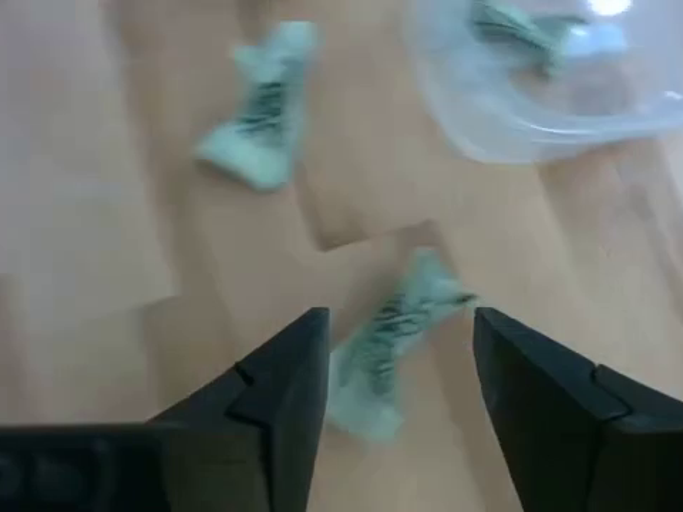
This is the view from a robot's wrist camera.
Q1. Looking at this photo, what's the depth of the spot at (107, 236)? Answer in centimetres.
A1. approx. 14.3 centimetres

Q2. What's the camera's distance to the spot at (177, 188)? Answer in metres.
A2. approx. 0.149 metres

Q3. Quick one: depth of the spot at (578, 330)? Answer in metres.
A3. approx. 0.160 metres

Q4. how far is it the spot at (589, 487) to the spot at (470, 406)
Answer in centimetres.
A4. approx. 8.7 centimetres

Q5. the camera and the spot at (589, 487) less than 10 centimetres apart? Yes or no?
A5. yes

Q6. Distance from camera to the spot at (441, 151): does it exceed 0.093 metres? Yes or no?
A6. yes

